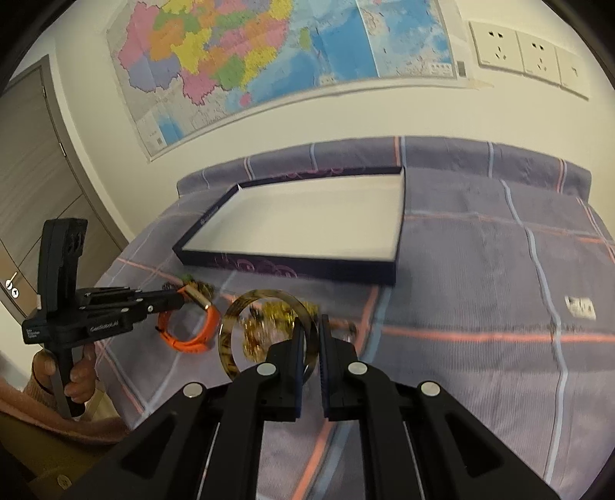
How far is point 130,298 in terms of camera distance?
183 mm

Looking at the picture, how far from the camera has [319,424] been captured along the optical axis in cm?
12.8

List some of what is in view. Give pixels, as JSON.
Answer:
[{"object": "door", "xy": [30, 160]}, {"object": "tortoiseshell bangle", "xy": [235, 327]}, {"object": "map", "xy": [270, 57]}]

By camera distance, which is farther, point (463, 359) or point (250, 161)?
point (250, 161)

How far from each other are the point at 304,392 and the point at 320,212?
224 mm

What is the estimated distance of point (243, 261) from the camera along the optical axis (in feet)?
0.812

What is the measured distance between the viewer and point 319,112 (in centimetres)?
37.4

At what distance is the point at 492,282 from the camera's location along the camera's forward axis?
159 millimetres

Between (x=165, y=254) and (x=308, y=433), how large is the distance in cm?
37.0

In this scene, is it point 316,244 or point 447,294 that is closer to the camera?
point 447,294

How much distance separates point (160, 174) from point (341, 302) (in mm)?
827

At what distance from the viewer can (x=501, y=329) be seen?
12.9 centimetres

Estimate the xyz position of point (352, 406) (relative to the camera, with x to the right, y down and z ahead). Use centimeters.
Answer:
(1.3, 4.3, 6.2)

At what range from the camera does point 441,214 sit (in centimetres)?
23.8

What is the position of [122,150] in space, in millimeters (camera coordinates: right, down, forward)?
(-778, -484, 660)

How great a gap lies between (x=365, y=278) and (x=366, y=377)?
13.5 cm

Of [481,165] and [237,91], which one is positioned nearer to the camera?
[481,165]

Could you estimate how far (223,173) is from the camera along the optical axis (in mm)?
538
